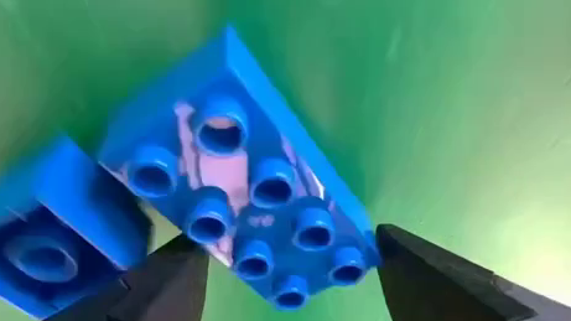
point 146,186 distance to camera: 7.3 centimeters.
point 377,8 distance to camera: 8.4 centimeters.
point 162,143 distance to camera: 7.1 centimeters.
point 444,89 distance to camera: 9.7 centimeters.
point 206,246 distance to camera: 8.4 centimeters.
